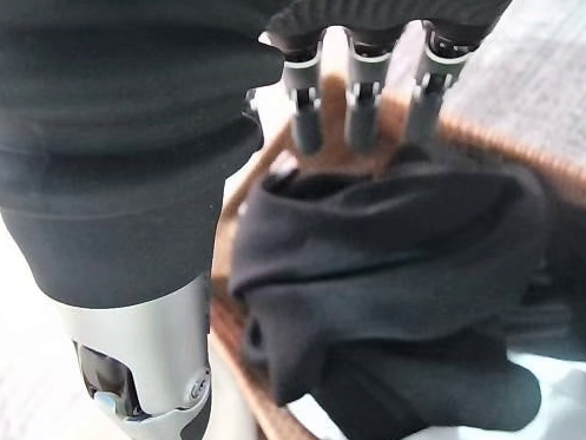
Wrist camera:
distance between pixel [427, 391] and pixel [498, 66] (millimeters)	533
pixel [355, 129] distance to camera (millimeters)	170
pixel [498, 66] or pixel [422, 66] in front	pixel [422, 66]
depth reading for pixel [427, 391] (millimeters)	198
pixel [99, 437] distance to camera (millimeters)	284
